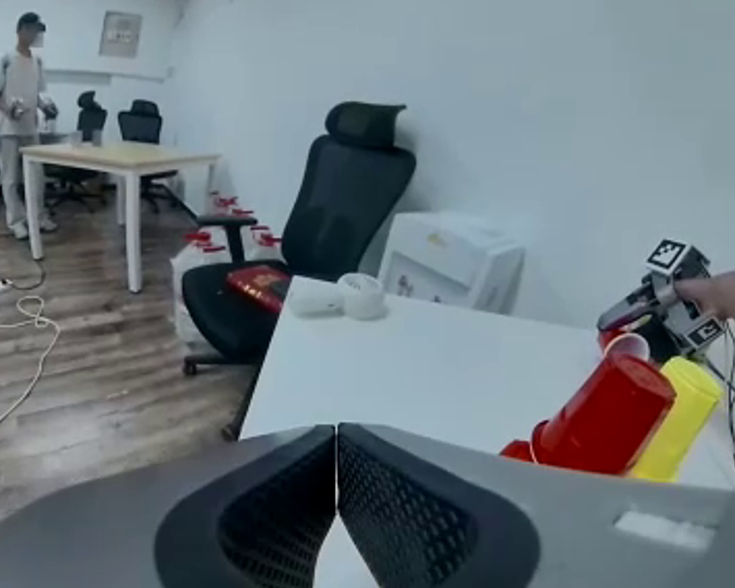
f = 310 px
Question: am i right that pixel (560,241) is further from camera than pixel (241,373)
True or false?
Answer: False.

Question: So how far is pixel (601,280) from pixel (439,319)? No need to be exact.
Answer: 605 mm.

Question: How far off is pixel (301,373) from whoever took this picture? No need to be exact.
Answer: 320 mm.

Question: Is the distance from the camera to pixel (601,280) smaller than the distance from the camera to pixel (429,13)? True or false?
Answer: True.

Question: From the viewpoint of this shot, is pixel (439,319) under 200 mm away? True or false?
Answer: False.

